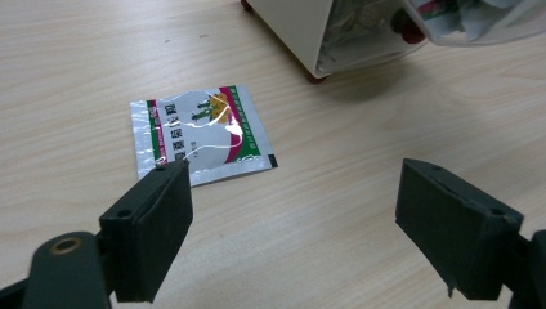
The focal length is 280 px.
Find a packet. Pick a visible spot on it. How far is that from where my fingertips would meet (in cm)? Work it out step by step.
Where the fingertips would meet: at (296, 173), depth ≈ 11.4 cm
Packet: at (200, 126), depth ≈ 18.4 cm
Ahead = object depth - fingertip depth = 18.4 - 11.4 = 7.0 cm
Right of the fingertips ≈ -5.8 cm
Down from the fingertips ≈ -2.6 cm
Distance = √(ahead² + right² + down²) = √(7.0² + (-5.8)² + (-2.6)²) = 9.5 cm
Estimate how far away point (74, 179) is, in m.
0.162
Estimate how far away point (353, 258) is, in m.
0.153
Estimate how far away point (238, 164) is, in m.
0.176
